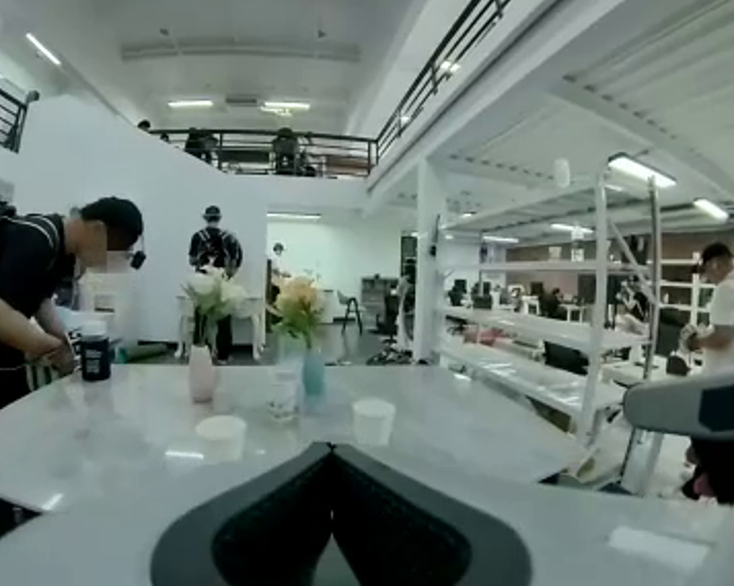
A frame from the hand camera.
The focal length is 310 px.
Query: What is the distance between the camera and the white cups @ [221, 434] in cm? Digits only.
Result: 39
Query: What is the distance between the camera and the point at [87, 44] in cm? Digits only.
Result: 317
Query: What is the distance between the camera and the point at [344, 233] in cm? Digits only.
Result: 581
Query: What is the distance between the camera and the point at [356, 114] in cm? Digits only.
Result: 578
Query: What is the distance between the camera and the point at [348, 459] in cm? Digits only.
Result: 9
